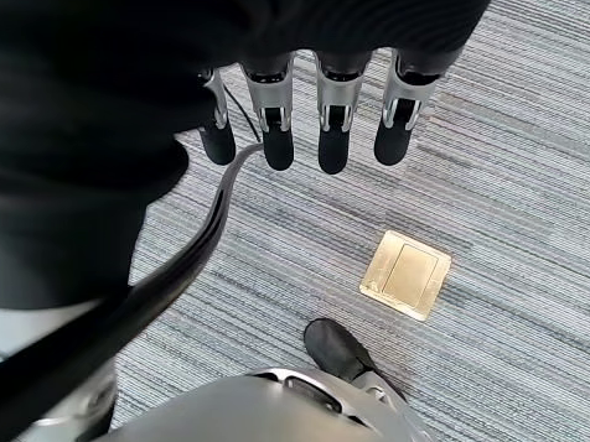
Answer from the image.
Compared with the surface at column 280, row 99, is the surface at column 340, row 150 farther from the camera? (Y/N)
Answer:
Y.
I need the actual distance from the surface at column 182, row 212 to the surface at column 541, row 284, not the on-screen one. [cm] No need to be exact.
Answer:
Approx. 54 cm.
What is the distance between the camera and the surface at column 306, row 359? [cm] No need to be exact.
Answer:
Approx. 54 cm.
